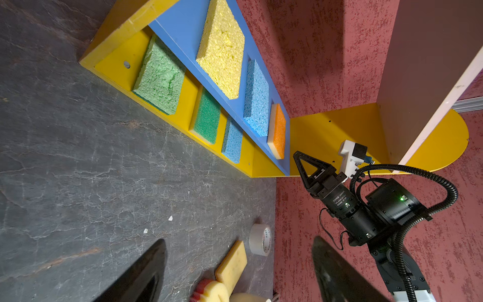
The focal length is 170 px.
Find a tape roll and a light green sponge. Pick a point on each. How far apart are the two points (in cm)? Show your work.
Tape roll: at (260, 233), depth ≈ 56.9 cm
Light green sponge: at (158, 84), depth ≈ 28.4 cm
Gap across the image ≈ 41.8 cm
Depth gap = 56.9 - 28.4 = 28.5 cm
Distance = √(gap across the image² + depth gap²) = √(41.8² + 28.5²) = 50.6 cm
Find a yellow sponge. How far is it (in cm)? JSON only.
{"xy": [220, 50], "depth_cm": 22.3}
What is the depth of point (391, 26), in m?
0.446
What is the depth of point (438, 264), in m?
0.561
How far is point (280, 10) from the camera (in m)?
0.444
